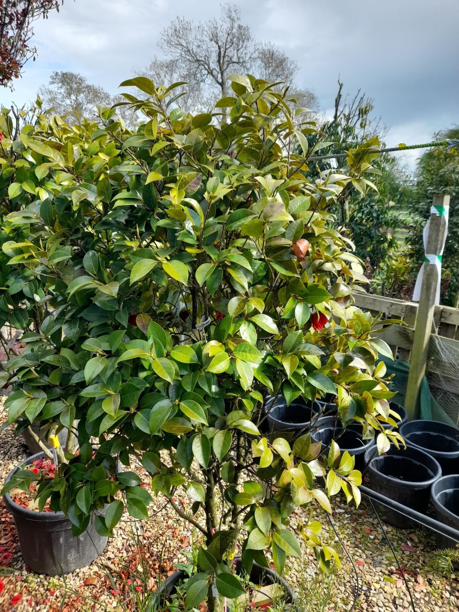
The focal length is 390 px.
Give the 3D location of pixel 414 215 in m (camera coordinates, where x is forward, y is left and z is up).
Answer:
(4.31, -2.06, 1.01)

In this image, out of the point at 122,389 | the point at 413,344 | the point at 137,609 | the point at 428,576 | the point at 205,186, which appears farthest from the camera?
the point at 413,344

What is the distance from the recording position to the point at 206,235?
94 cm

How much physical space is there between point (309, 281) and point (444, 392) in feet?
8.57

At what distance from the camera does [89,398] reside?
1.05m

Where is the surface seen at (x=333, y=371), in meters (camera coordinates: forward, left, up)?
(1.14, -0.31, -0.19)

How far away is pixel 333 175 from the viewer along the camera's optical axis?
120 cm

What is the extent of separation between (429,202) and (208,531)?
3966 mm

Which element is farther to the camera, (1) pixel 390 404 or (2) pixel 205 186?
(1) pixel 390 404

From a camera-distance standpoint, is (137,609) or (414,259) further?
(414,259)

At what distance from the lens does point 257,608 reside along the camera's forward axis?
1525mm

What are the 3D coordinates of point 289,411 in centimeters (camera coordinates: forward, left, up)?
(336, -52, -91)

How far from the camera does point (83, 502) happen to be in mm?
1016

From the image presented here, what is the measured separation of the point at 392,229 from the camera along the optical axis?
4.53 metres

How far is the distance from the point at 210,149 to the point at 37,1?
502 cm

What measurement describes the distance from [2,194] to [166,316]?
40.7 inches

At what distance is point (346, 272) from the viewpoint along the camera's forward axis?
1.17m

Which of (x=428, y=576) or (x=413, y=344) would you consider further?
(x=413, y=344)

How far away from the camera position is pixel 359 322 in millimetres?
1168

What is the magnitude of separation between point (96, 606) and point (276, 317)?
163cm

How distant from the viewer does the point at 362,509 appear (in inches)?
101

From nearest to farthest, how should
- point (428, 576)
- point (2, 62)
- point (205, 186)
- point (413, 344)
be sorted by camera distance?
1. point (205, 186)
2. point (428, 576)
3. point (413, 344)
4. point (2, 62)

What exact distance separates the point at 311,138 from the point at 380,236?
1525mm
